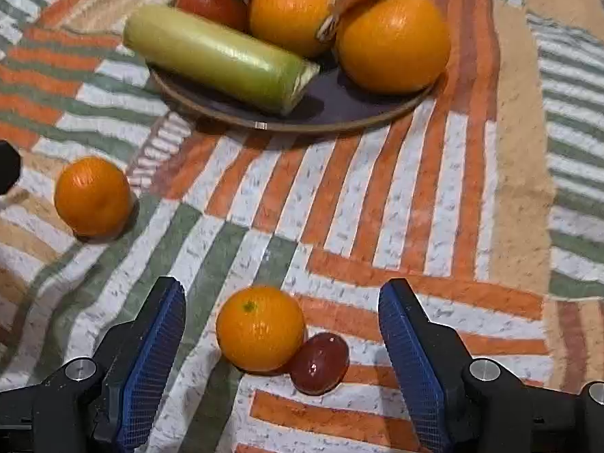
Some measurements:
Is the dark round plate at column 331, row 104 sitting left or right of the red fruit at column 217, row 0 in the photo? right
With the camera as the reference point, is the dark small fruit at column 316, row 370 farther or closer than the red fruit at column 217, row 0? closer
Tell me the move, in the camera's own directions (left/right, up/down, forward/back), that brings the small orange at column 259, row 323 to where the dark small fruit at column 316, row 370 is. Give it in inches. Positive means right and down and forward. [0.8, 0.7, -0.1]
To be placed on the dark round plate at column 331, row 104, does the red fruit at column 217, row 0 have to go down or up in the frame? down
